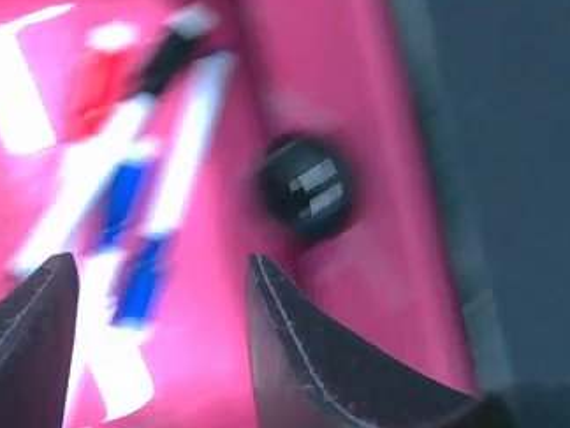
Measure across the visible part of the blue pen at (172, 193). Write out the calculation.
Real span ≈ 10.2 cm
Opposite edges: (129, 328), (219, 51)
Span in pixels = √((219 − 129)² + (328 − 51)²) = 291 px
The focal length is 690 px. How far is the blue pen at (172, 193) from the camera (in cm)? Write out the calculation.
Depth = focal length × real span ÷ span in pixels = 690 × 10.2 ÷ 291 = 24.2 cm
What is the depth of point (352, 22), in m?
0.17
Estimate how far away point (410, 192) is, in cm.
16.3
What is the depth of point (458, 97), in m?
0.16
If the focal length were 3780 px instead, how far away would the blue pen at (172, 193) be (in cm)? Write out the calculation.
Depth = focal length × real span ÷ span in pixels = 3780 × 10.2 ÷ 291 = 132.5 cm
